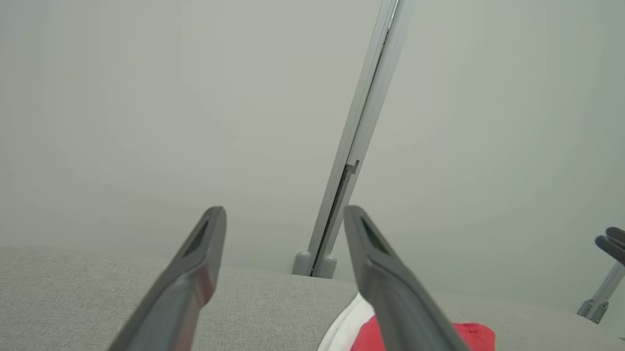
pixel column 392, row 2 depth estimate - 63.5 centimetres
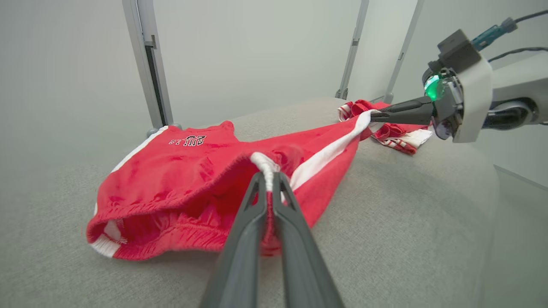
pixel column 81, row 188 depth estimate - 25.8 centimetres
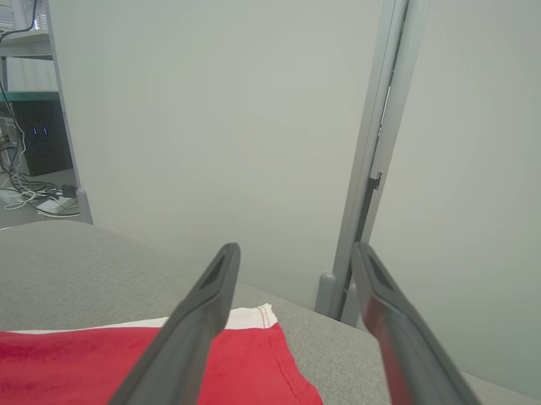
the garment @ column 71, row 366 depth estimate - 21.8 centimetres
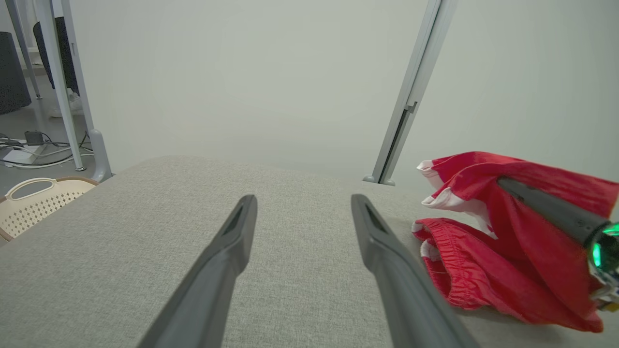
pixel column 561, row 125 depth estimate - 70.6 centimetres
